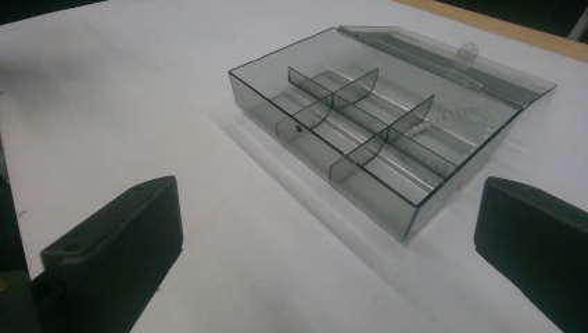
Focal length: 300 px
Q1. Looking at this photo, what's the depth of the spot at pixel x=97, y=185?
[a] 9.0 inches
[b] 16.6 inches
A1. a

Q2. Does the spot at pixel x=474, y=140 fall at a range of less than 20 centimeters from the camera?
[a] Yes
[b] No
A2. b

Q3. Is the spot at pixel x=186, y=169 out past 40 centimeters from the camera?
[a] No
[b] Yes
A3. a

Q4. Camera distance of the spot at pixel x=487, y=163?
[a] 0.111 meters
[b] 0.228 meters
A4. b

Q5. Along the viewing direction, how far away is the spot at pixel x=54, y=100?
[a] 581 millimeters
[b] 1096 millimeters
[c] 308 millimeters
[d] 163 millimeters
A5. c

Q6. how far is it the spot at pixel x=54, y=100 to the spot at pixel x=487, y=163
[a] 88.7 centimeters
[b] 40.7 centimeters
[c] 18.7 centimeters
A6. b

